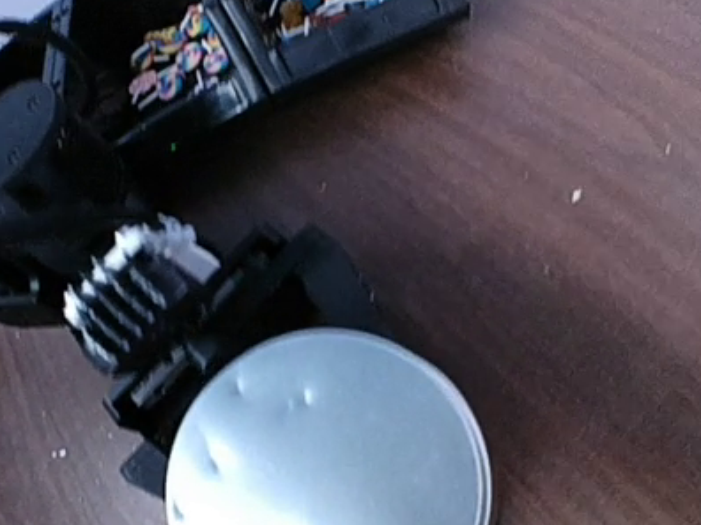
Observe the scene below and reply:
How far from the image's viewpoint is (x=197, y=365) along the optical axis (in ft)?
0.735

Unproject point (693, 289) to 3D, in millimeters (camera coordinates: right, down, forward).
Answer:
(148, 10, 231)

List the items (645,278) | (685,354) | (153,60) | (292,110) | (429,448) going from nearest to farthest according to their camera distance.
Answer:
(429,448) → (685,354) → (645,278) → (292,110) → (153,60)

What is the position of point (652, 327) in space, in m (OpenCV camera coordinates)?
(0.128, 0.027, 0.231)

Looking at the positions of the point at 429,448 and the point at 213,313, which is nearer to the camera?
the point at 429,448

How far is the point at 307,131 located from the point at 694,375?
24.3 cm

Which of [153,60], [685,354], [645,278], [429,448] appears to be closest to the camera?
[429,448]

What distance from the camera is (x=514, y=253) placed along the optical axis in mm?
268

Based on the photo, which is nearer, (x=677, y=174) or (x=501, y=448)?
(x=501, y=448)

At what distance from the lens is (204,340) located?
22.4 centimetres

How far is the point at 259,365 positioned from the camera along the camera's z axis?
0.524 feet

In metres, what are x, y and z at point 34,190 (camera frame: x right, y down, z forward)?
(-0.123, -0.029, 0.211)

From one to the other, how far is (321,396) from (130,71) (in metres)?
0.373

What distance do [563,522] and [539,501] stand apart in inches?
0.53

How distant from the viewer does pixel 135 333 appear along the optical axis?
15.3 centimetres

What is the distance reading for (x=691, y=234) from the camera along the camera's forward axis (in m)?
0.241

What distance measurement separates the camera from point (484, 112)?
12.09 inches

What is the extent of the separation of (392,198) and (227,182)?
10.5 centimetres

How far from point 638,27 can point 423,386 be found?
26.5 cm

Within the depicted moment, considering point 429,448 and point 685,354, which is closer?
point 429,448

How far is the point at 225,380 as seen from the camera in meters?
0.160

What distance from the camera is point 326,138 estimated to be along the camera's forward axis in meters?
0.337

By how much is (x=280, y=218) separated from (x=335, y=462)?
199 mm
